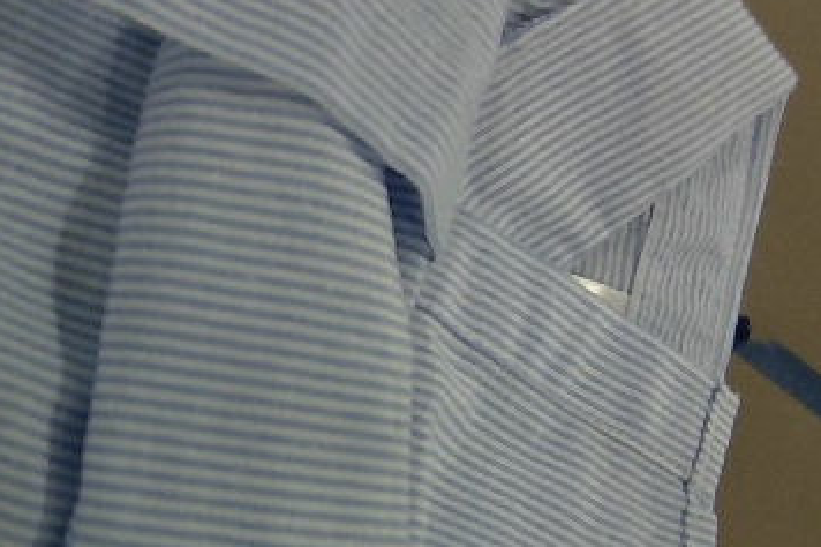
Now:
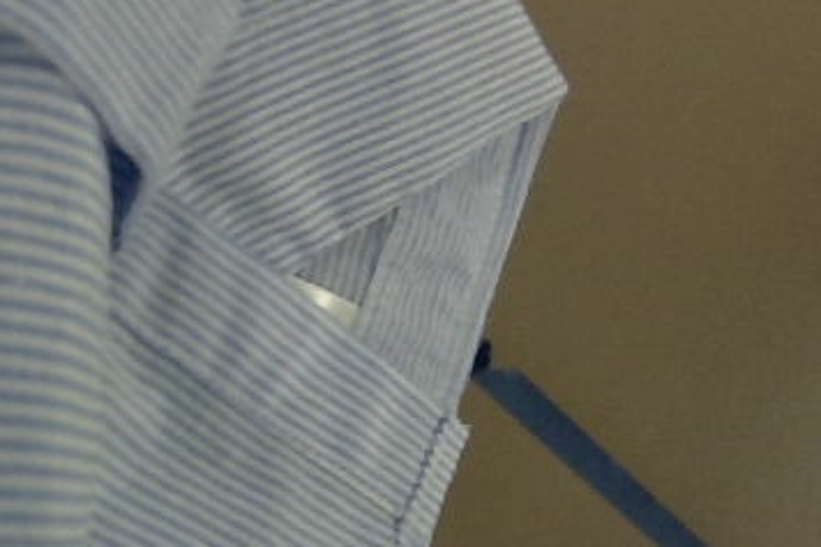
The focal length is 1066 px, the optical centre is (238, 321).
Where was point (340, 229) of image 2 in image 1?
[605, 228]
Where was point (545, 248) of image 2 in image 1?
[789, 226]
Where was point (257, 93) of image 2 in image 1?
[525, 119]
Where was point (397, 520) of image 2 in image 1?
[685, 482]
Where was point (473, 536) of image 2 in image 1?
[752, 496]
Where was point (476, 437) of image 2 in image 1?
[746, 404]
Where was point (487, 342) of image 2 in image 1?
[745, 317]
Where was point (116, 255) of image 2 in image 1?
[431, 266]
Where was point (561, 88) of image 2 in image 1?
[791, 79]
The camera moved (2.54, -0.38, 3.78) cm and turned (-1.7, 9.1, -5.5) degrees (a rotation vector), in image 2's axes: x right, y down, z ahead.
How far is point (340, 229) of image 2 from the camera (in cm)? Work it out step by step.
Same point in image 1: (605, 228)
Lens distortion: small
Without the rotation = (605, 228) rotated by (1.7, -9.1, 5.5) degrees = (433, 227)
Shift in x = 433 - 340 = 93 px
Pixels from centre = 433 - 238 = 195 px
Depth = (focal length × move right - pixels from centre × move ahead) / shift = (1066 × 2.54 - 195 × 3.78) / 93 = (2707.64 - 737.1) / 93 = 1970.54 / 93 = 21.2 cm
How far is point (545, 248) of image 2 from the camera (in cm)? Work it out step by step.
Same point in image 1: (789, 226)
Lens distortion: small
Without the rotation = (789, 226) rotated by (1.7, -9.1, 5.5) degrees = (598, 243)
Shift in x = 598 - 545 = 53 px
Pixels from centre = 598 - 238 = 360 px
Depth = (focal length × move right - pixels from centre × move ahead) / shift = (1066 × 2.54 - 360 × 3.78) / 53 = (2707.64 - 1360.8) / 53 = 1346.84 / 53 = 25.4 cm
